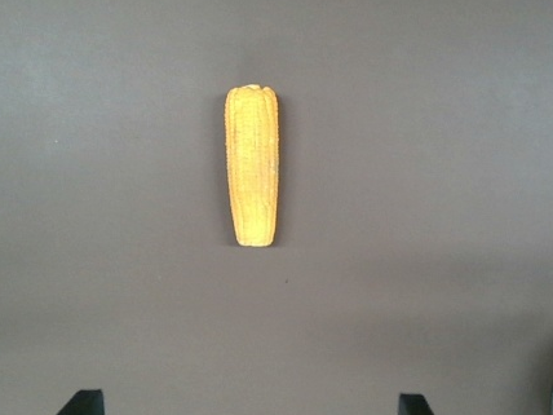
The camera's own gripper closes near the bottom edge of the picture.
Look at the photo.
The corn — left of the gripper or not?
=> yes
How far forward must the end effector still travel before its fingertips draw level with the corn? Round it.
=> 13 inches
